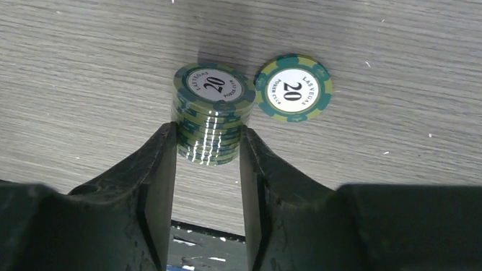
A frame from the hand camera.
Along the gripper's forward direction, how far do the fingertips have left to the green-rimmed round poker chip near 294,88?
2.5 centimetres.

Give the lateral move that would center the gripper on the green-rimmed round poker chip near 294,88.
Right: 4.4 centimetres.

